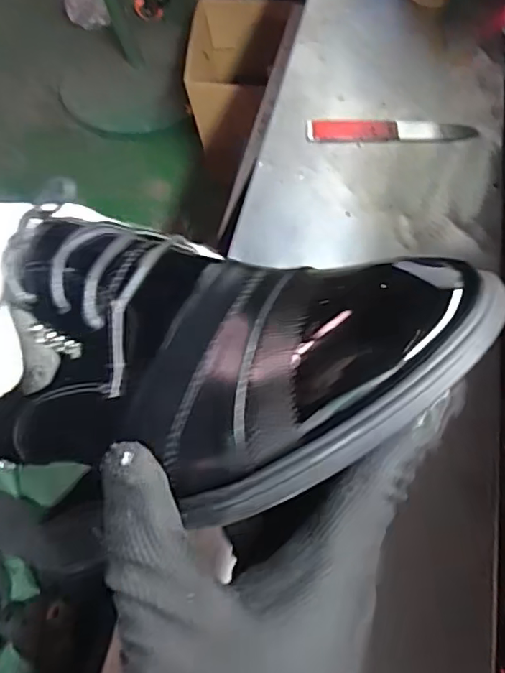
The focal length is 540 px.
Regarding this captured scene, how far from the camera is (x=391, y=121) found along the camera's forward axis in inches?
18.99

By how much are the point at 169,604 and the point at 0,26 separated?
79.53 inches

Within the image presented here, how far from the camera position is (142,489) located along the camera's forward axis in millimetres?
208

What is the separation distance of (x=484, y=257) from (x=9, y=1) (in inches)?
71.66

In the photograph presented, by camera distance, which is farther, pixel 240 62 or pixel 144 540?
pixel 240 62

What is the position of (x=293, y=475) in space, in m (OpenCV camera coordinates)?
(0.016, 0.043, 0.191)

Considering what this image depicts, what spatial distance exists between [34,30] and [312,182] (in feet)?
5.38

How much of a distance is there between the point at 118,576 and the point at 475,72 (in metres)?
0.53

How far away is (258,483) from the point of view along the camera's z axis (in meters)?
0.20

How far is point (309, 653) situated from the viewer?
0.649ft

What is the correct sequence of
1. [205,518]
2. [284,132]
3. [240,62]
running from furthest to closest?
1. [240,62]
2. [284,132]
3. [205,518]

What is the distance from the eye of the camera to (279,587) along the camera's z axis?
0.20m

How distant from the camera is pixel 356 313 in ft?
0.63

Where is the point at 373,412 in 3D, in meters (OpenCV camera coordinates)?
(0.041, 0.023, 0.179)

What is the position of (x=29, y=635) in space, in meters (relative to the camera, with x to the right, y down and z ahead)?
(-0.151, 0.204, 0.487)

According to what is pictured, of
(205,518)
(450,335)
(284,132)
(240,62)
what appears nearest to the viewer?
(450,335)

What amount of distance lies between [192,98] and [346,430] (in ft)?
3.31

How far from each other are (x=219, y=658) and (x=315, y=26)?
55.8cm

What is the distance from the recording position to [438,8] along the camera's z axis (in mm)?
532

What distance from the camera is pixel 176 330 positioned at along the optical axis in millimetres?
227

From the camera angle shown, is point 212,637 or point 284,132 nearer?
point 212,637

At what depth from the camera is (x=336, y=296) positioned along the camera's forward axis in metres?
0.20

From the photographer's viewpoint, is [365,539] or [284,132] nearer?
[365,539]
